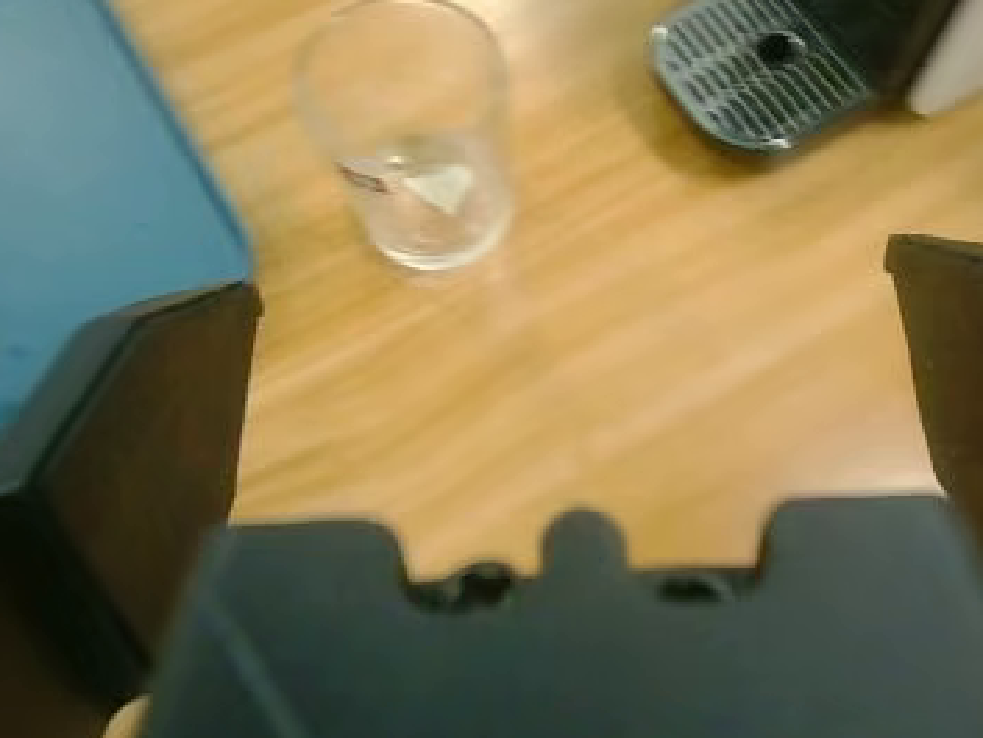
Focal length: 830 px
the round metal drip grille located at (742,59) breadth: 8cm
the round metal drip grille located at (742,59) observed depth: 36cm
